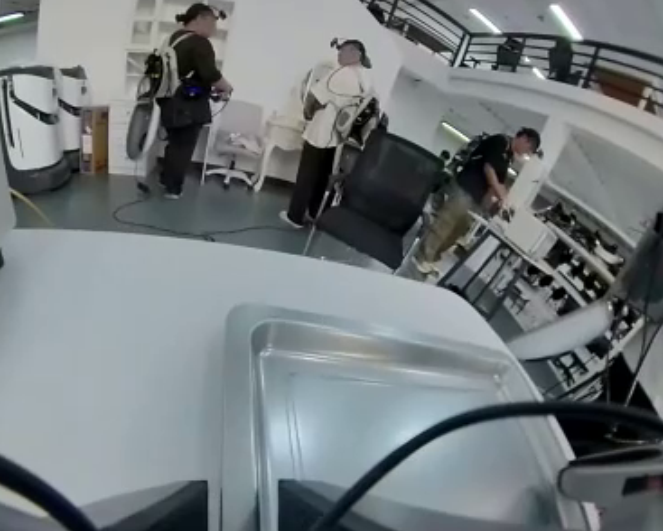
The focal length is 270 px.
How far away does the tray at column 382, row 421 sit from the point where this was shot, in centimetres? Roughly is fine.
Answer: Depth: 16 cm.
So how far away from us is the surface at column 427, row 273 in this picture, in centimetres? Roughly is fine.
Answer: The surface at column 427, row 273 sits about 294 cm away.
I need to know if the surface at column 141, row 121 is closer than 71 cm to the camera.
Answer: No
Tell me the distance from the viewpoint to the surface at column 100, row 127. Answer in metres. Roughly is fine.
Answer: 2.01 m, roughly.
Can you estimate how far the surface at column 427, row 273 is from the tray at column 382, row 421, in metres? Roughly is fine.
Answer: Around 2.94 m.
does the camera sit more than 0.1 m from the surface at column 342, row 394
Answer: Yes
